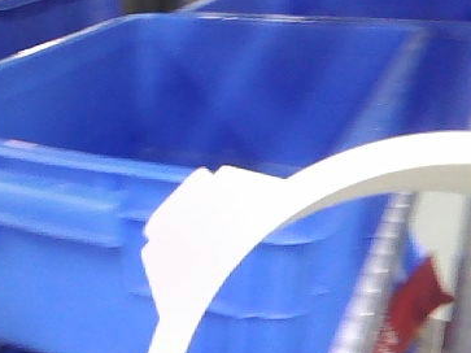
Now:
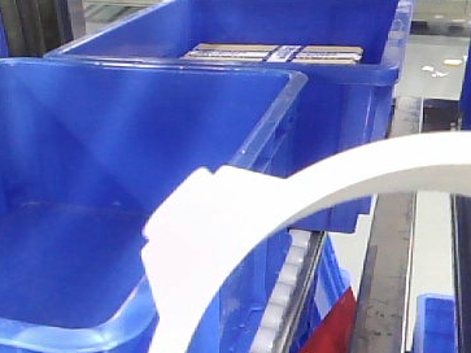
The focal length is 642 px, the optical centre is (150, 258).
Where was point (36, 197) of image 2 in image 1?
[154, 144]
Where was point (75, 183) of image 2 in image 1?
[193, 131]
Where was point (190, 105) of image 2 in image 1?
[311, 58]
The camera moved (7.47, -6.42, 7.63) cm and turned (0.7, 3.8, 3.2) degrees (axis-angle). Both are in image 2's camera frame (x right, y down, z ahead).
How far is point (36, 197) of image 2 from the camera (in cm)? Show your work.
In image 1: (154, 144)
Lens distortion: small
With the camera's turn undone = (154, 144) rotated by (-0.7, -3.8, -3.2) degrees = (105, 153)
Disparity in x = 105 - 36 = 69 px
Pixels from centre = 105 - 150 = -45 px
Depth = (focal length * move right - pixels from centre * move ahead) / disparity = (642 * 7.47 - (-45) * 7.63) / 69 = (4795.74 - (-343.35)) / 69 = 5139.09 / 69 = 74.5 cm
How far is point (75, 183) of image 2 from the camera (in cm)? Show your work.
In image 1: (193, 131)
Lens distortion: small
With the camera's turn undone = (193, 131) rotated by (-0.7, -3.8, -3.2) degrees = (143, 138)
Disparity in x = 143 - 75 = 68 px
Pixels from centre = 143 - 150 = -7 px
Depth = (focal length * move right - pixels from centre * move ahead) / disparity = (642 * 7.47 - (-7) * 7.63) / 68 = (4795.74 - (-53.41)) / 68 = 4849.15 / 68 = 71.3 cm
